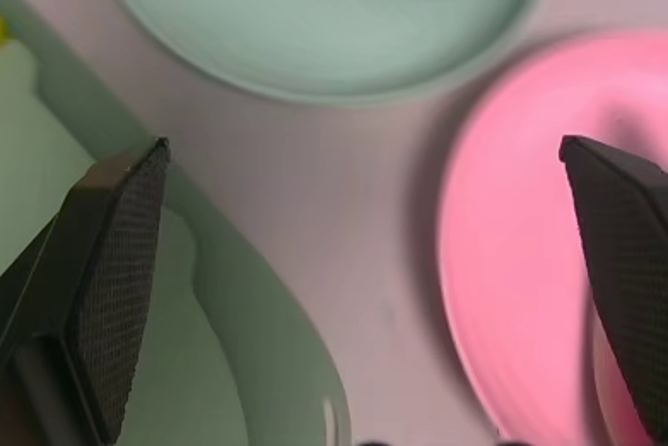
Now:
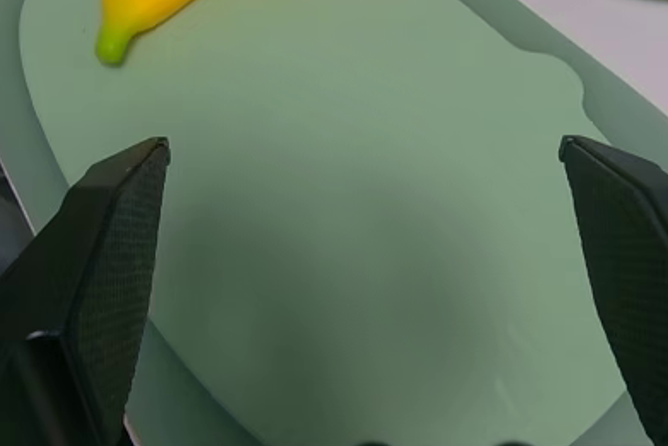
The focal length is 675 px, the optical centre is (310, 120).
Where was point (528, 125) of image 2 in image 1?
hidden
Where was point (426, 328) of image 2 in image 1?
out of view
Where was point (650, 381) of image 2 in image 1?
on the gripper
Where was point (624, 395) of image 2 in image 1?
out of view
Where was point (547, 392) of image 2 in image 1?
out of view
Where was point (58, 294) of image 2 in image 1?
on the gripper
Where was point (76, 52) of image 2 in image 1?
out of view
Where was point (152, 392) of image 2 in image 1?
out of view
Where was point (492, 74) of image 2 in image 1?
hidden
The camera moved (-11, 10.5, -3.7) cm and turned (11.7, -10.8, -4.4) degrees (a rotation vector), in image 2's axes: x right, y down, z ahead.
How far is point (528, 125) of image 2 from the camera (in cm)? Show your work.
In image 1: hidden, so can't triangulate
Estimated depth ≈ 26.0 cm
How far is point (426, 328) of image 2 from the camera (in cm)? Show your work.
In image 1: out of view, so can't triangulate
Estimated depth ≈ 21.3 cm
